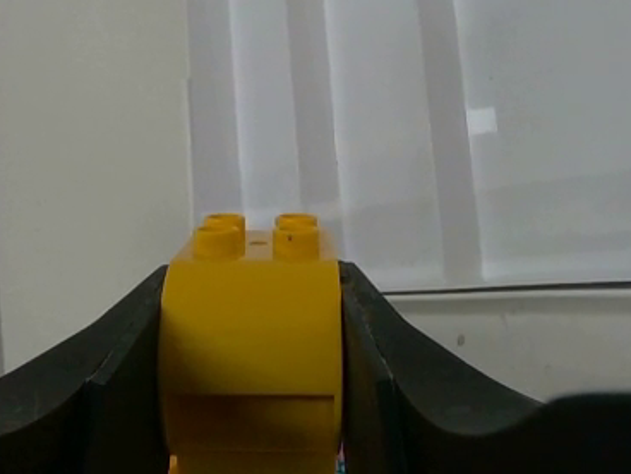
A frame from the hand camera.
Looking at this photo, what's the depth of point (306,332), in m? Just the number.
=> 0.120
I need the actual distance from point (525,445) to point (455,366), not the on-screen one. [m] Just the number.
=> 0.050
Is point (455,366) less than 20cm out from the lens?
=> Yep
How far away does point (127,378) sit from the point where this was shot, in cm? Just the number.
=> 9.3
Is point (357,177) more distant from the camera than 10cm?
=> Yep
